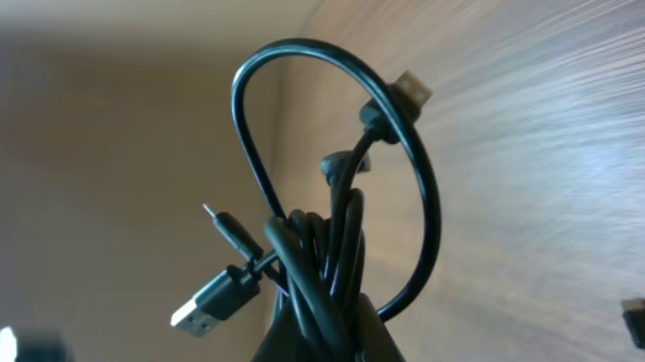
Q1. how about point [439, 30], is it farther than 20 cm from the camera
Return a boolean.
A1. true

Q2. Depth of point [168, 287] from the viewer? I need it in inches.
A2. about 34.2 in

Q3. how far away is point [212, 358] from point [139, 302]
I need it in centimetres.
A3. about 20.1 cm

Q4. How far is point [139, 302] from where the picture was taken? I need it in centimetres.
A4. about 85.6 cm

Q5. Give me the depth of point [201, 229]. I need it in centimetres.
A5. about 88.4 cm

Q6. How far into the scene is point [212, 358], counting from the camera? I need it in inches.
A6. about 35.3 in

